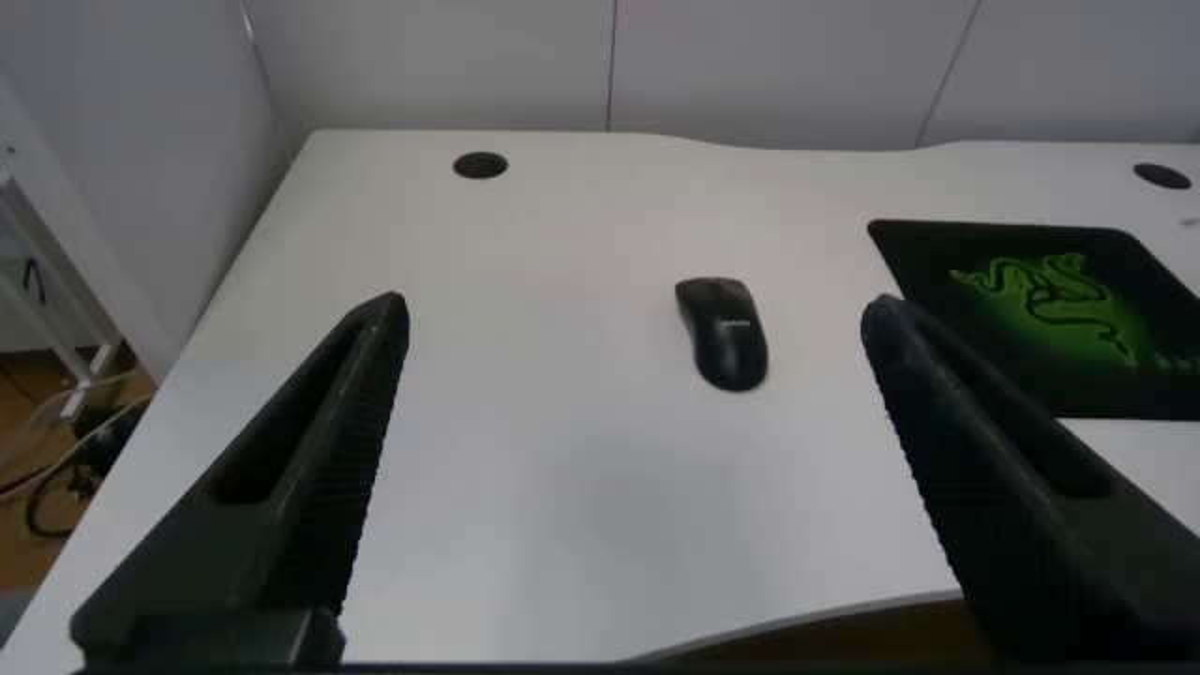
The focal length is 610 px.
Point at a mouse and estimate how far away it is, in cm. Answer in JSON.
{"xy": [715, 299], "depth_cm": 46.9}
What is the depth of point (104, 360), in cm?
132.3
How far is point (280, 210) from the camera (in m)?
0.59
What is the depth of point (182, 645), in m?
0.06
